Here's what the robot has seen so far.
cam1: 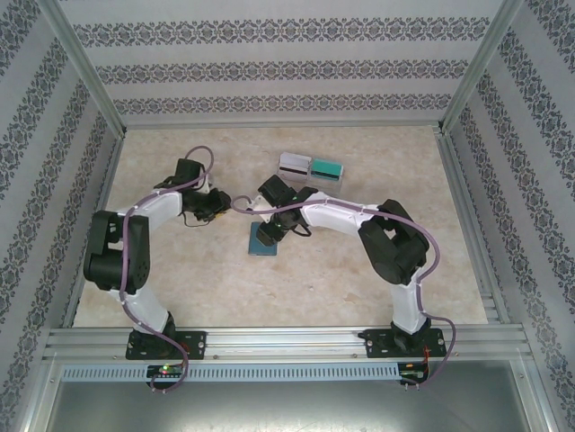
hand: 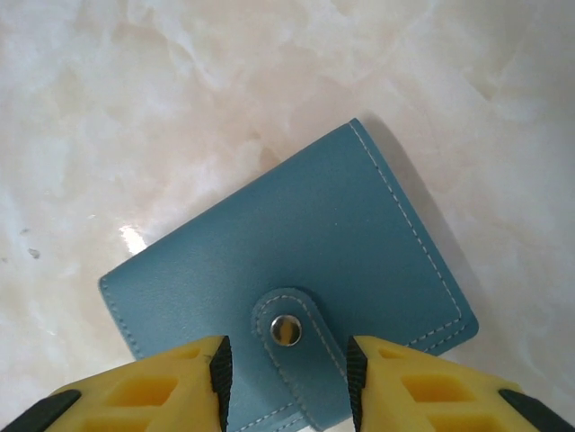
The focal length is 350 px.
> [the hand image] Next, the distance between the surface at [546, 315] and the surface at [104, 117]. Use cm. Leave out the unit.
17.3
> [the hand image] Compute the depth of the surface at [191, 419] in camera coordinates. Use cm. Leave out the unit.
6.2
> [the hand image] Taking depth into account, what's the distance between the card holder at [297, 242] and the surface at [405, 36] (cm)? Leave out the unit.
8.0
